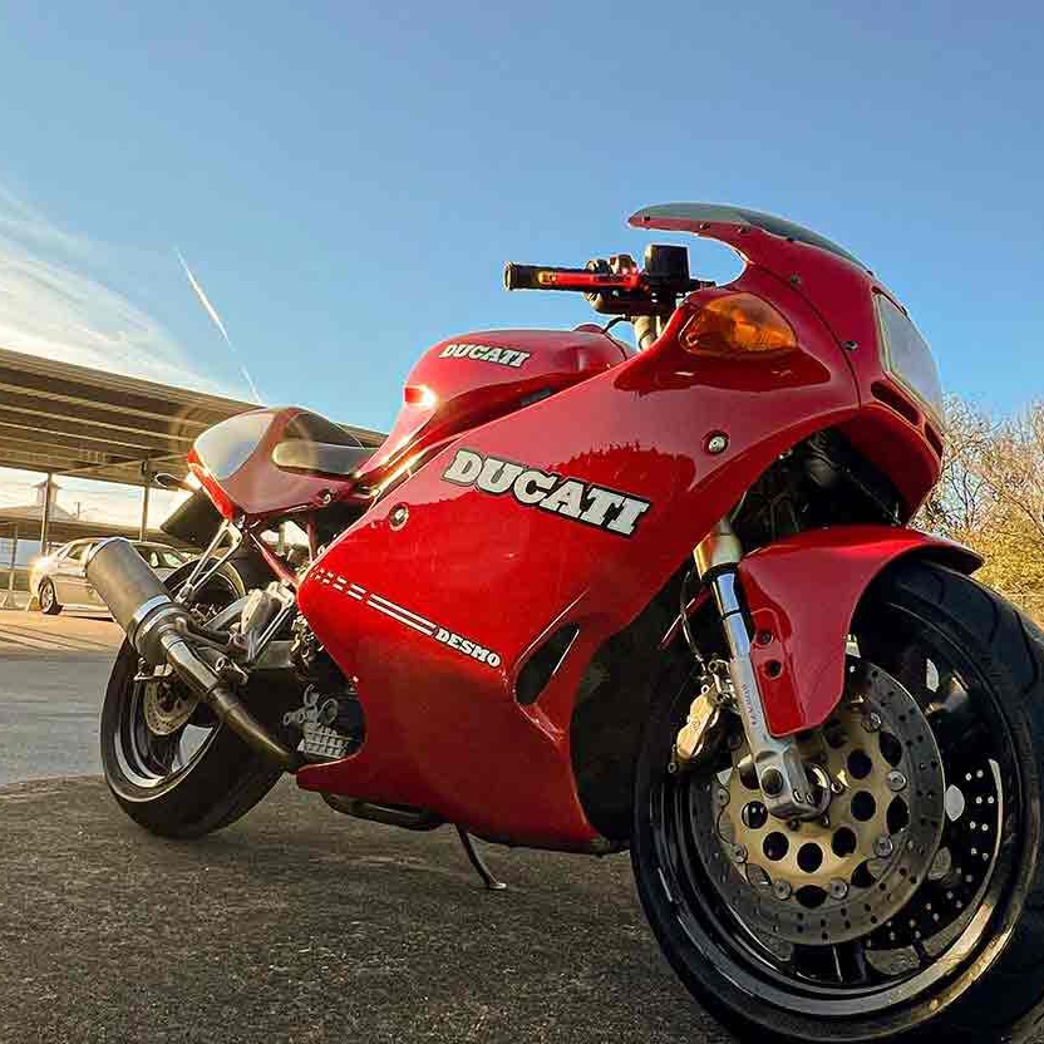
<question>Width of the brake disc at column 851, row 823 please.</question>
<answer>Approx. 0.32 meters.</answer>
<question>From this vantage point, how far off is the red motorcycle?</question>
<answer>Approx. 1.82 meters.</answer>
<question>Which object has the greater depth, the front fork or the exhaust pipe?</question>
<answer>The exhaust pipe.</answer>
